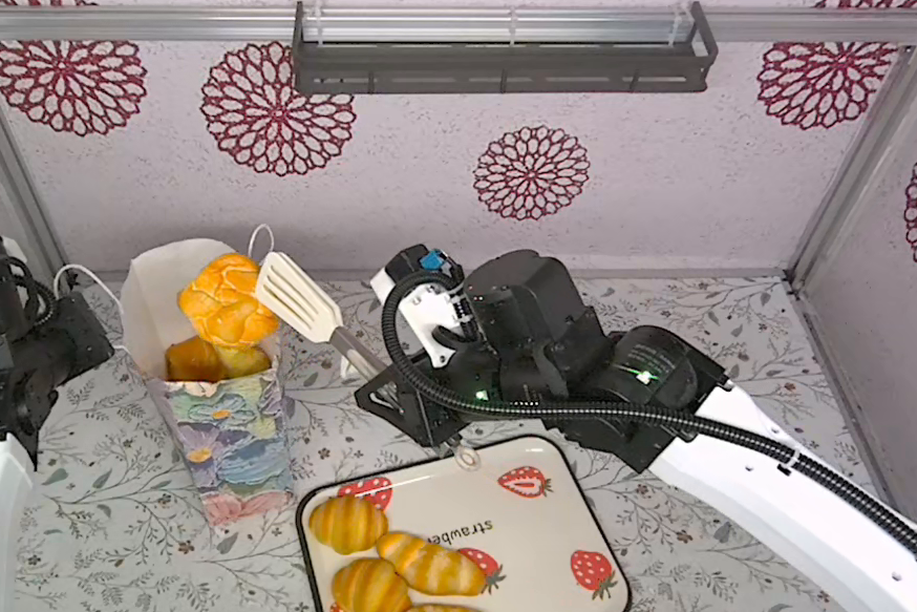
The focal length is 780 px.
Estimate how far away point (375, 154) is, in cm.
111.8
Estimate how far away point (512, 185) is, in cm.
116.6
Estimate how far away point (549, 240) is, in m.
1.252
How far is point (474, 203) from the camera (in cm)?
119.0
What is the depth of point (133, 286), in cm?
89.3
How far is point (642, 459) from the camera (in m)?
0.493
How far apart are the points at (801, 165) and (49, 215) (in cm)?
111.7
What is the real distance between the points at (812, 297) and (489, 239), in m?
0.540
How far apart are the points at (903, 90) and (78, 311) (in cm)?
102.9
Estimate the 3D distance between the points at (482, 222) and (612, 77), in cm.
35.2
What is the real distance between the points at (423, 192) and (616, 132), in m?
0.287
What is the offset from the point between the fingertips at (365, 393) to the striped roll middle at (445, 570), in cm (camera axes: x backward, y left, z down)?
-21.5, -8.2, 21.5
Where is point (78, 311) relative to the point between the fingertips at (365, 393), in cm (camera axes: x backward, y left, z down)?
-0.2, 25.2, -7.2
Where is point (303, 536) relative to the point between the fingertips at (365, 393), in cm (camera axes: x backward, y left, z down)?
-26.5, 8.6, 18.9
